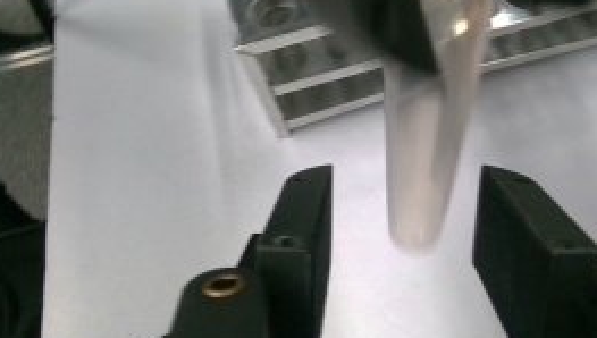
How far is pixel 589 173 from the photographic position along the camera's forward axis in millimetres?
221

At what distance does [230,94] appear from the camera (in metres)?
0.283

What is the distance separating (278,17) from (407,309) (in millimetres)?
136

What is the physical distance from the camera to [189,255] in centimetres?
24.4

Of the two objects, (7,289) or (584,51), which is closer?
(584,51)

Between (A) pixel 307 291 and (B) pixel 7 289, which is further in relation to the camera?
(B) pixel 7 289

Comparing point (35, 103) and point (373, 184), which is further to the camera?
point (35, 103)

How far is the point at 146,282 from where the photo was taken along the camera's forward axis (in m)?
0.242

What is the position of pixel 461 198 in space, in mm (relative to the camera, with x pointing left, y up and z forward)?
(-78, -14, 228)

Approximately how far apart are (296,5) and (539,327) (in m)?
0.165

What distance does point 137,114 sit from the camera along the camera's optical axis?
289mm

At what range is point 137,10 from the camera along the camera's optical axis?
328 mm

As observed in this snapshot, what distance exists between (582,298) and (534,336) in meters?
0.010

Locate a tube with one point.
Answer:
(432, 134)

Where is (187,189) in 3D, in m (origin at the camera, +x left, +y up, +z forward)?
(0.056, -0.010, 0.261)

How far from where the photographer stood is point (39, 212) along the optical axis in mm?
1103

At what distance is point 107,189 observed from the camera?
27.0cm

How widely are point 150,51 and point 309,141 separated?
4.78 inches
